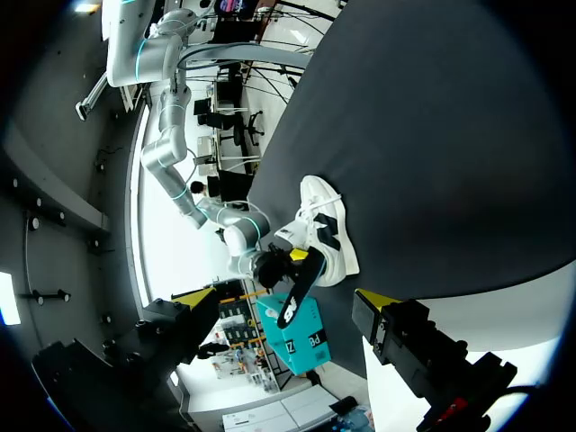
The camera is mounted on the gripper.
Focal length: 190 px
Q1. I'd like to know the distance between the surface at <223, 188> and the shoe at <328, 234>. In centimeters, please. Return JSON.
A1. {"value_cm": 211.7}

Q2. I'd like to know the distance between the surface at <264, 238> and the surface at <306, 258>. In centimeters, please. Return JSON.
A2. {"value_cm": 74.0}

Q3. I'd like to know the distance between the surface at <332, 283> and the surface at <362, 134>. In centimeters, please. Return JSON.
A3. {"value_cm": 34.1}

Q4. I'd like to know the distance between the surface at <388, 254> and the surface at <425, 160>. In centimeters, please. Return JSON.
A4. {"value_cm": 19.7}

